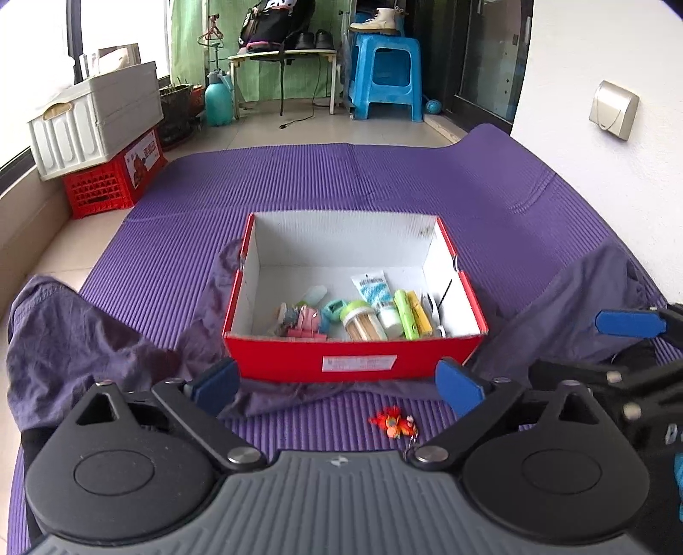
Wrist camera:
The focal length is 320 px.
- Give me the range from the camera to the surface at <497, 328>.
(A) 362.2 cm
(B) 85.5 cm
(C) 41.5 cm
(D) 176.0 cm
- (C) 41.5 cm
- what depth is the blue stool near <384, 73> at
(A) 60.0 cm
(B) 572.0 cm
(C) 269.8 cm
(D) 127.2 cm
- (D) 127.2 cm
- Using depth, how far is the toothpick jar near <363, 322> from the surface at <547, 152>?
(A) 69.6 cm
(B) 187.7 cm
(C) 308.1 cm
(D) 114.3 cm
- (A) 69.6 cm
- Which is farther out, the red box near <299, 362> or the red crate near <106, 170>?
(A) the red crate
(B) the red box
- (A) the red crate
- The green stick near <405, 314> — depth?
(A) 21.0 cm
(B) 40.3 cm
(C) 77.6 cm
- (B) 40.3 cm
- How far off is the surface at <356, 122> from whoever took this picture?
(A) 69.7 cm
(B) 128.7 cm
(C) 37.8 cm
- (B) 128.7 cm
